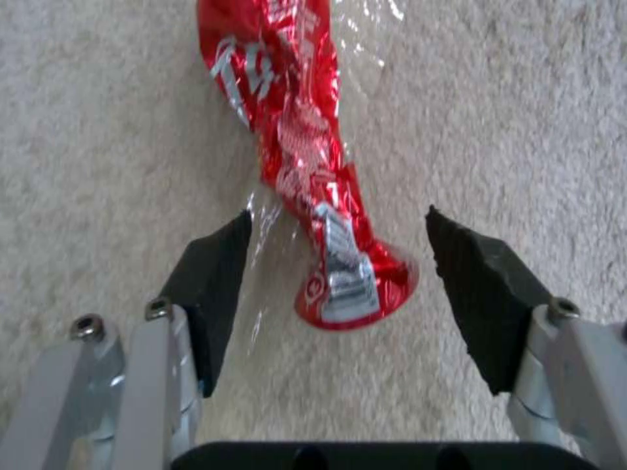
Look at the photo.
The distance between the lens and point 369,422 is 16 cm.
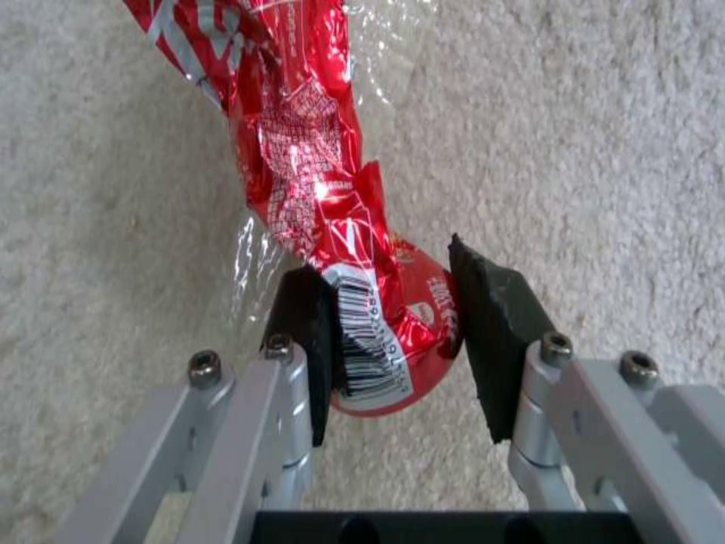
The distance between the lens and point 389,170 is 15 cm.
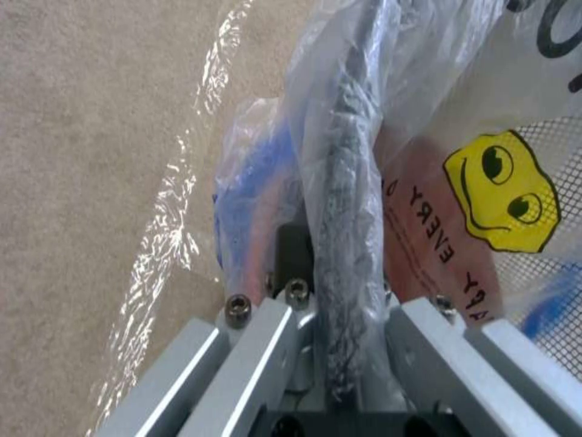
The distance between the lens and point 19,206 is 33 cm.
